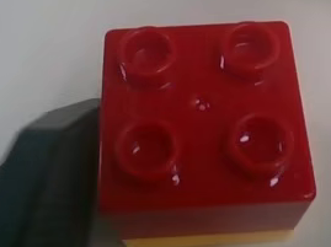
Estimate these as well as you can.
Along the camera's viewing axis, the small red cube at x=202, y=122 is 8 centimeters out.
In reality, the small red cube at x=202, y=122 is 3 centimeters wide.
